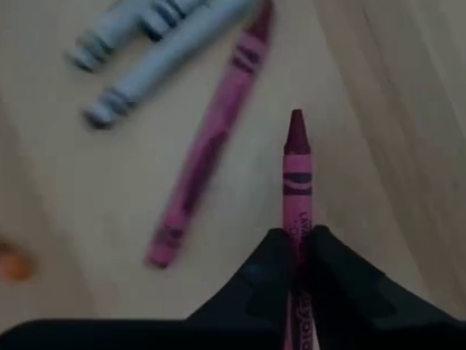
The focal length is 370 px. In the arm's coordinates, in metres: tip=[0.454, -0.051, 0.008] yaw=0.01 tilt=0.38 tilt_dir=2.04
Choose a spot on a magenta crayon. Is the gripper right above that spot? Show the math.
Magenta crayon: pixel (295, 173)
Going straight down, the gripper lands at: (296, 236)
Error right in the picture: about 0.001 m
Error up in the picture: about 0.021 m
Picture right, in the arm's axes = (cos(yaw), sin(yaw)) = (cos(0.01), sin(0.01)) = (1.000, 0.010)
Picture up, in the arm's axes = (-sin(yaw), cos(yaw)) = (-0.010, 1.000)
Move = error right * picture right + error up * picture up = 0.001 * (1.000, 0.010) + 0.021 * (-0.010, 1.000) = (0.001, 0.021) m
New position = tip + move = (0.454, -0.051) + (0.001, 0.021) = (0.455, -0.030) m
Distance to move = sqrt(0.001^2 + 0.021^2) = 0.021 m
Lined up (within 0.02 m)? 0.021 >= 0.02, so no
